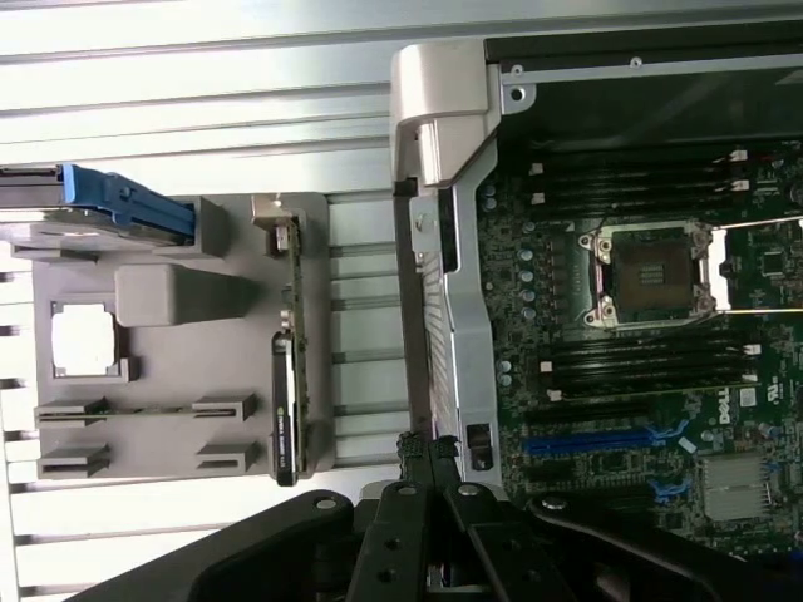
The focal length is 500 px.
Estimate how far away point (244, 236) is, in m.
0.361
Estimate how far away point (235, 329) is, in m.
0.363
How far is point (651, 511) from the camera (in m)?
0.357
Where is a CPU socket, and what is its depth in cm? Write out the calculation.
Position in the image: (650, 275)
Endpoints: (590, 279), (709, 271)
Apparent size = √((709 − 590)² + (279 − 271)²) = 119 px
Real size ≈ 8.5 cm
Distance = focal length × real size / apparent size = 500 × 8.5 / 119 = 35.7 cm
